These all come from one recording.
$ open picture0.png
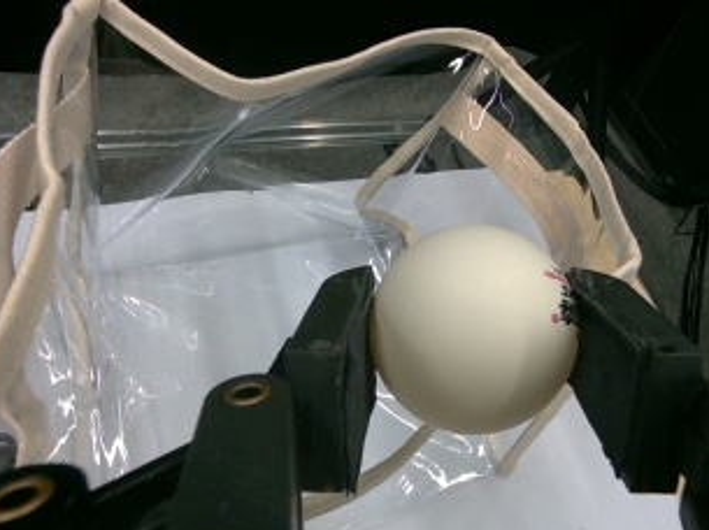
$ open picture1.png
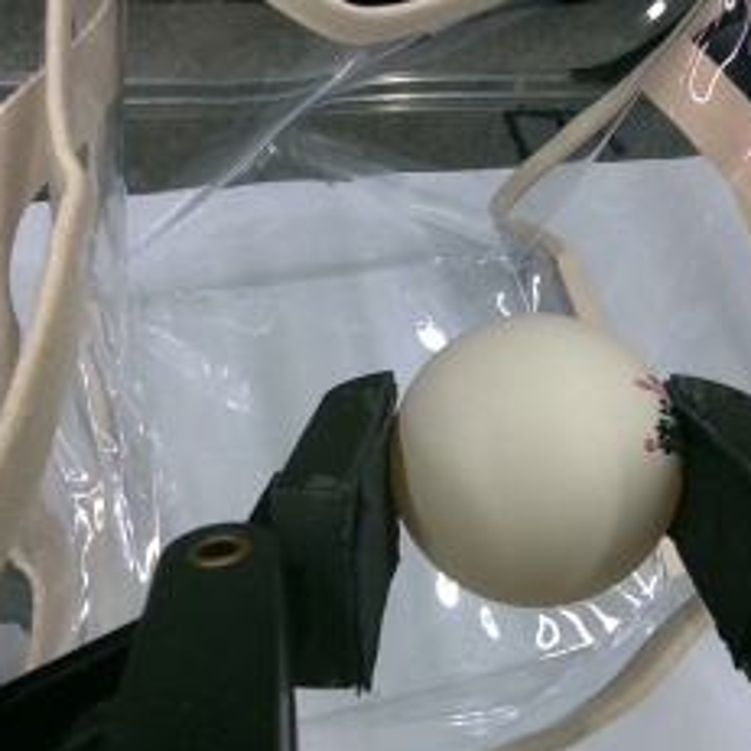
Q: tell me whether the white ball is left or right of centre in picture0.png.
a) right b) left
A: a
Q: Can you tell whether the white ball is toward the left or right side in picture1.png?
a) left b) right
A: b
